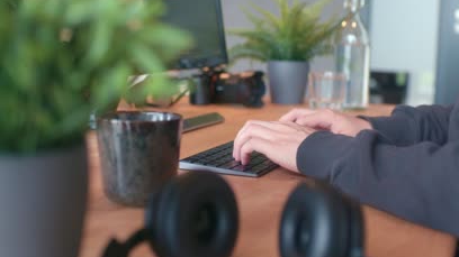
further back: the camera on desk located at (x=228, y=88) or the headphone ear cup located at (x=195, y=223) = camera on desk
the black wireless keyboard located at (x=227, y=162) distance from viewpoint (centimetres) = 107
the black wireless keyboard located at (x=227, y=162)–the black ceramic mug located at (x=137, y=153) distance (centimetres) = 22
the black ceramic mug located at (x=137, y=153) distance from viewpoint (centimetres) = 87
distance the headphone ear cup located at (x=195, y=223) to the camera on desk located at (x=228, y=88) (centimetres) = 94
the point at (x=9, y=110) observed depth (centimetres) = 65
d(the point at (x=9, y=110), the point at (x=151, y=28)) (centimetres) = 13
